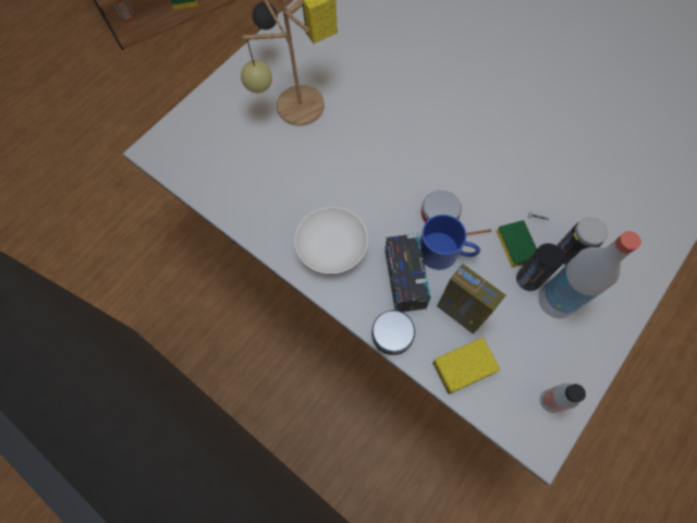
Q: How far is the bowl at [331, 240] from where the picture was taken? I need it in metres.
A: 1.083
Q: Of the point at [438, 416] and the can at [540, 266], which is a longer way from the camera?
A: point at [438, 416]
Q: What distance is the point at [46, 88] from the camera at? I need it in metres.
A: 2.124
